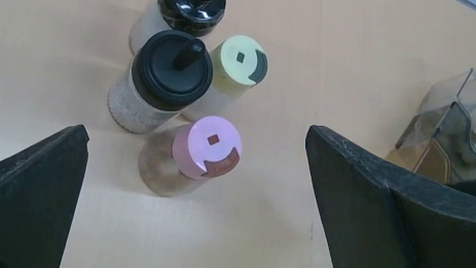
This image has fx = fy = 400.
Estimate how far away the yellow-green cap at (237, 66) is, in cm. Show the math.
Actual span ≈ 4.4 cm
Edge pixels: (224, 43), (249, 87)
Apparent span = √((249 - 224)² + (87 - 43)²) = 51 px
Depth = focal length × actual span / apparent span = 400 × 4.4 / 51 = 34.5 cm
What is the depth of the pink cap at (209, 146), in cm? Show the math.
Actual span ≈ 5.5 cm
Edge pixels: (173, 159), (240, 137)
Apparent span = √((240 - 173)² + (159 - 137)²) = 71 px
Depth = focal length × actual span / apparent span = 400 × 5.5 / 71 = 31.0 cm
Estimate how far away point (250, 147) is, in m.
0.447
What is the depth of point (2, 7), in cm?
37.6
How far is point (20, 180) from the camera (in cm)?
10.0
